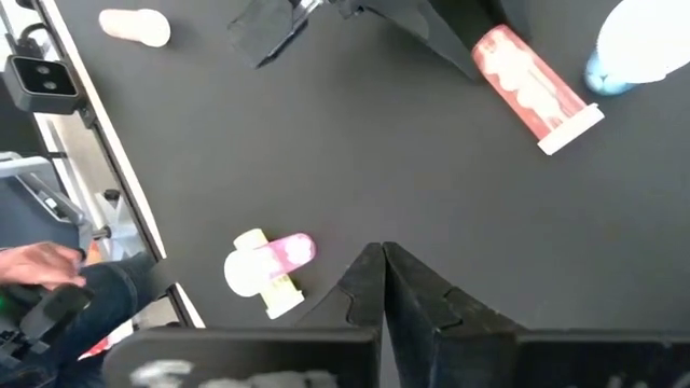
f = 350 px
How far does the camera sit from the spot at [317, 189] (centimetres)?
approximately 24.2 cm

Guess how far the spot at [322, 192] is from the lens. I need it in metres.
approximately 0.240 m

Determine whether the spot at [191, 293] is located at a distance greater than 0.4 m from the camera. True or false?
false

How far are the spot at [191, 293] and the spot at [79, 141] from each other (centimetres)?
approximately 200.3 cm

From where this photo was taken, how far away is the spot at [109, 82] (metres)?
approximately 0.339 m

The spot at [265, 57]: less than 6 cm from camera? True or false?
false

